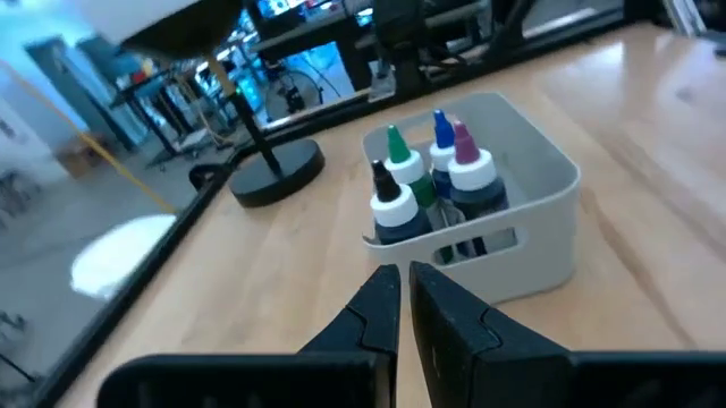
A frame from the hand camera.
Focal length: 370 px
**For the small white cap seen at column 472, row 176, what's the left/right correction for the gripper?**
0.055 m right

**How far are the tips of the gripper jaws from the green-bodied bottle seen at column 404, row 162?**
0.159 m

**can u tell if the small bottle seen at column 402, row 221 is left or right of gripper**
right

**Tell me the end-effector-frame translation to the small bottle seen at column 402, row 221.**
0.012 m right, then 0.030 m down, then 0.115 m forward

